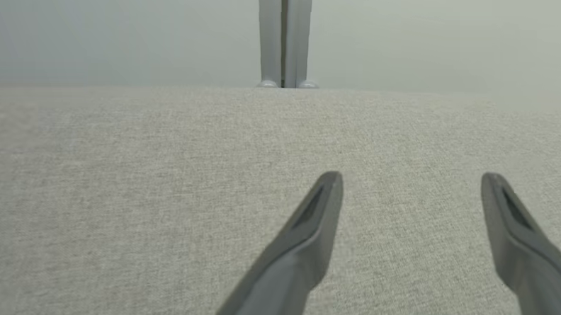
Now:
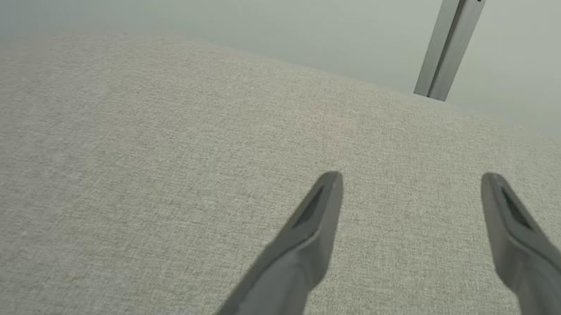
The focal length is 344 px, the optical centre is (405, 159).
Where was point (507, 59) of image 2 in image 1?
[367, 8]
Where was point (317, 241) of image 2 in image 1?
on the gripper
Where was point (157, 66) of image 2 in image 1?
out of view
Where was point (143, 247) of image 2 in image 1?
out of view
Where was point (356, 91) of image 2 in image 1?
[103, 113]
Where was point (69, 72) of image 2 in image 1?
out of view
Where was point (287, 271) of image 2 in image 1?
on the gripper
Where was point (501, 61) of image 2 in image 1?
[361, 12]
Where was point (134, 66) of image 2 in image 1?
out of view
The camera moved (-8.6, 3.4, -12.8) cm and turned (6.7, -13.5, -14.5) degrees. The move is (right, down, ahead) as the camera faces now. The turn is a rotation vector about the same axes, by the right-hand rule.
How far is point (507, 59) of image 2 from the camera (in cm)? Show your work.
Match in image 1: (367, 8)
Lens distortion: small
Without the rotation = (367, 8) rotated by (-6.7, 13.5, 14.5) degrees = (481, 57)
Shift in x = 481 − 507 = -26 px
Pixels from centre = 481 − 405 = 76 px
Depth = (focal length × move right − pixels from centre × move ahead) ÷ shift = (344 × (-8.6) − 76 × (-12.8)) ÷ (-26) = (-2958.4 − (-972.8)) ÷ (-26) = -1985.6 ÷ (-26) = 76.4 cm
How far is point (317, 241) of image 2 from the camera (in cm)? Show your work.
Match in image 1: it moves with the camera, so can't triangulate
Estimated depth ≈ 7.9 cm
